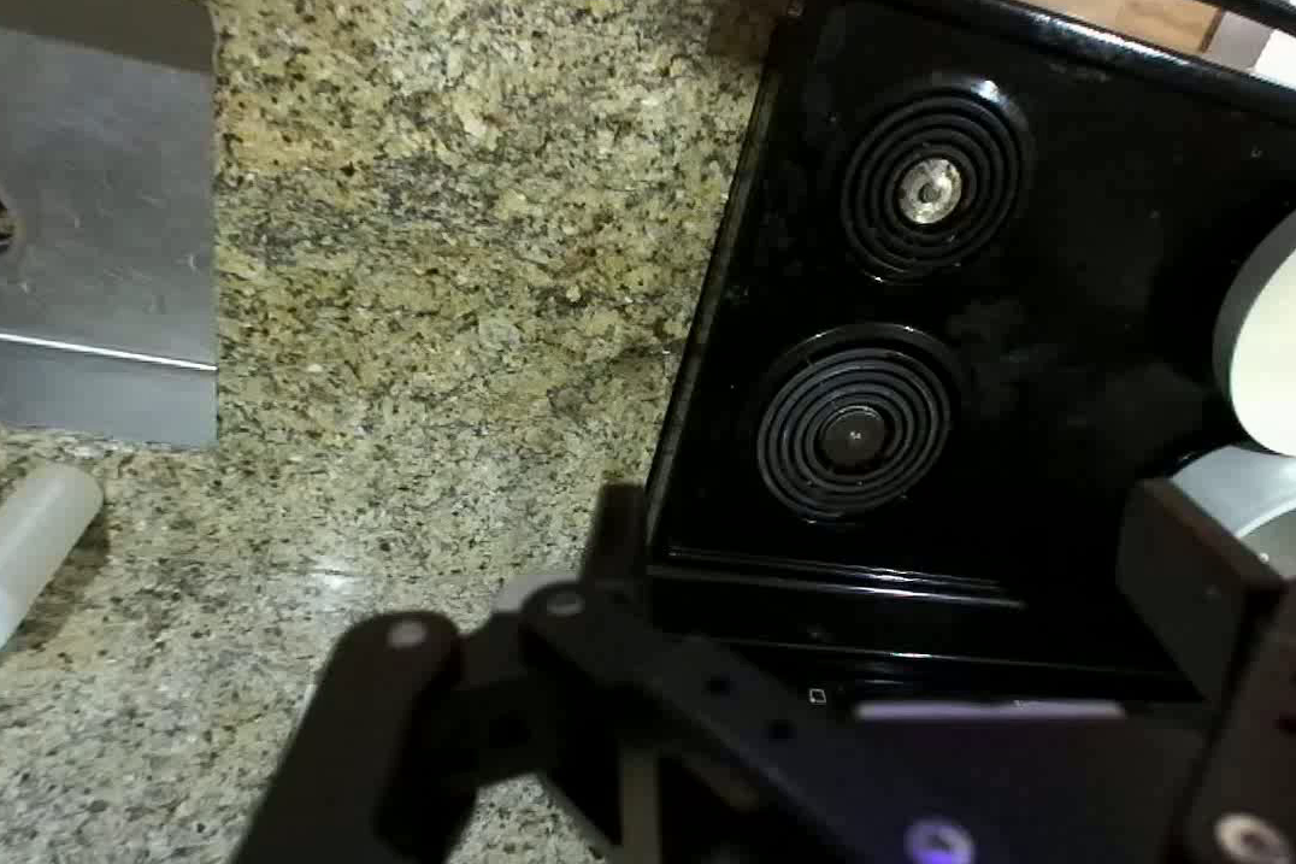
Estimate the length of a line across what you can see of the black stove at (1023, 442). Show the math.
Physical span ~ 59.9 cm
Edge pixels: (947, 692), (1145, 44)
Span in the image = sqrt((1145 - 947)**2 + (692 - 44)**2) = 678 px
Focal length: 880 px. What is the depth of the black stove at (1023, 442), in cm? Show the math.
Distance from the camera = focal length * physical span / span in the image = 880 * 59.9 / 678 = 77.7 cm
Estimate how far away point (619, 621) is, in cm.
11.2
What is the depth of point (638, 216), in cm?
73.6
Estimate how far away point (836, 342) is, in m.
0.77
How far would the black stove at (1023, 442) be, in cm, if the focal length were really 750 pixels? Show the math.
Distance from the camera = focal length * physical span / span in the image = 750 * 59.9 / 678 = 66.3 cm
